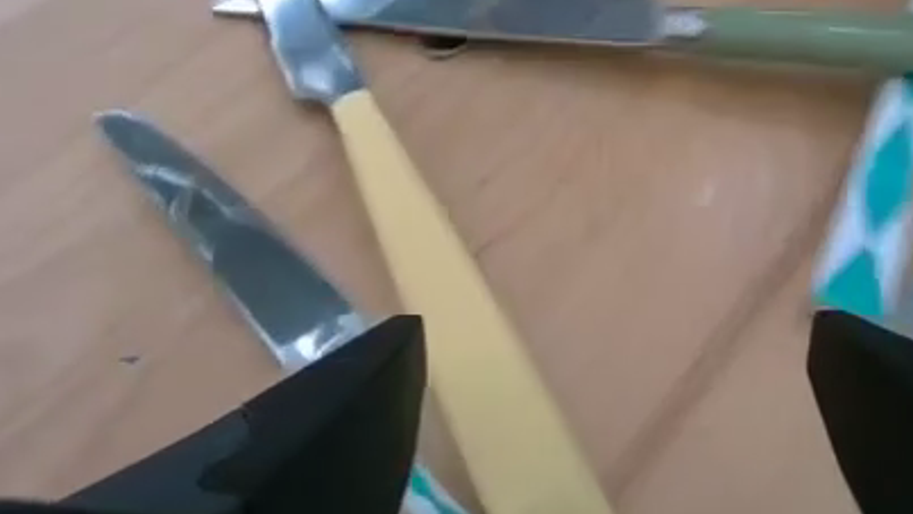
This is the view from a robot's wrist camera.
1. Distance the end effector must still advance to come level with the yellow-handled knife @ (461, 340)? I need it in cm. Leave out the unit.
2.6
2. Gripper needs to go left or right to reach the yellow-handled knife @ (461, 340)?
left
